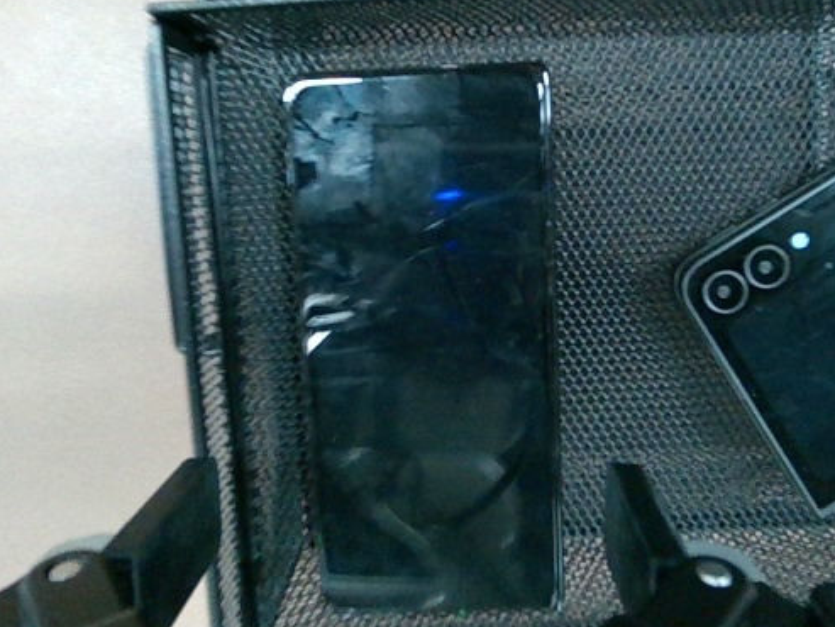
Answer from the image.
Operator: At what distance from the camera does the slim black slab located at <425, 341> appear, in meters?
Robot: 0.189 metres
Operator: Determine, in the wrist camera frame, whether the TCP must shift up or down to point straight at the slim black slab located at <425, 341>.
Robot: Up
